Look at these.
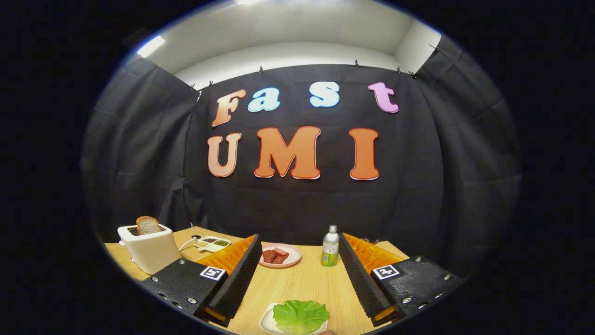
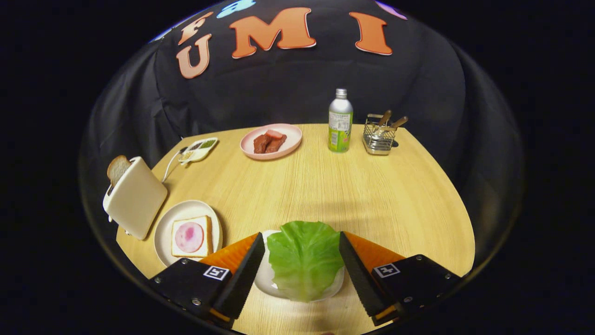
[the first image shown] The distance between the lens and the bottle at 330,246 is 43 cm.
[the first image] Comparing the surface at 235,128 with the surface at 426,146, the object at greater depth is the surface at 235,128.
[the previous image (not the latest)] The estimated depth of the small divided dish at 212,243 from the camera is 54 cm.
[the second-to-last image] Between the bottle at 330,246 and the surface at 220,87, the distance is 153 cm.
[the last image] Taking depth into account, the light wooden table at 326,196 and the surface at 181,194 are 40 cm apart.
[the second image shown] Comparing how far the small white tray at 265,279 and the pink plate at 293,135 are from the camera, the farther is the pink plate.
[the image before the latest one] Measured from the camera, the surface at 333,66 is 83 cm away.
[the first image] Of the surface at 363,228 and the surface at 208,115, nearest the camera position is the surface at 363,228.
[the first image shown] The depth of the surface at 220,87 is 101 cm.
